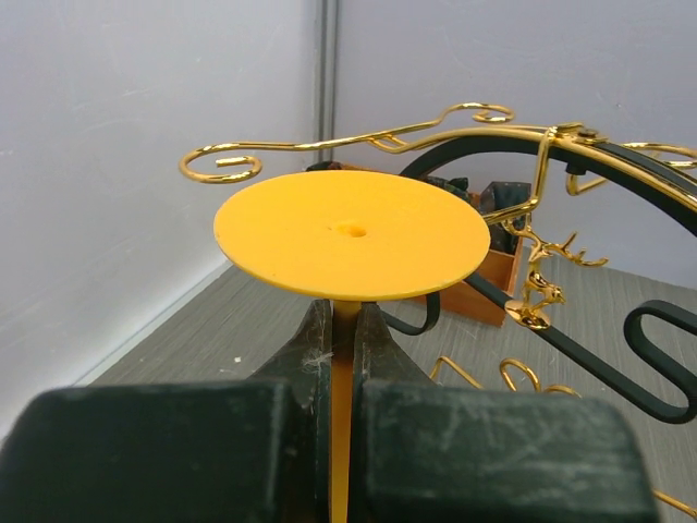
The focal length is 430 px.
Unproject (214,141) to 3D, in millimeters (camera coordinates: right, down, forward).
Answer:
(-163, -148, 517)

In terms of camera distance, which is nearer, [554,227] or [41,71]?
[41,71]

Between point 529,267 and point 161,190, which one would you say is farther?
point 161,190

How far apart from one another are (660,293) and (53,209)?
71.8cm

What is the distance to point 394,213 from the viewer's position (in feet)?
0.410

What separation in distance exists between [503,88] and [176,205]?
0.485m

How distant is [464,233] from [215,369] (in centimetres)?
37.2

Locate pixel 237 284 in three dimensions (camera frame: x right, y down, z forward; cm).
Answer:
(-14.0, 2.7, 54.1)

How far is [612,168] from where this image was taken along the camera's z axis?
0.154 meters

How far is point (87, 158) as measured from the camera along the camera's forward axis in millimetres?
373

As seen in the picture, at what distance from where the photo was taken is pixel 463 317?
1.686 feet

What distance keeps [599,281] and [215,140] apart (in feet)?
1.803

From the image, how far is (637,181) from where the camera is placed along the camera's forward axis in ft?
0.491

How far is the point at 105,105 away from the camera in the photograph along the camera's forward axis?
373 millimetres

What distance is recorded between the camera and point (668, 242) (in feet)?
2.083

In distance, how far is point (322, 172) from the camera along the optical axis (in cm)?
14.7

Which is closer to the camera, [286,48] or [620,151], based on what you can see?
[620,151]
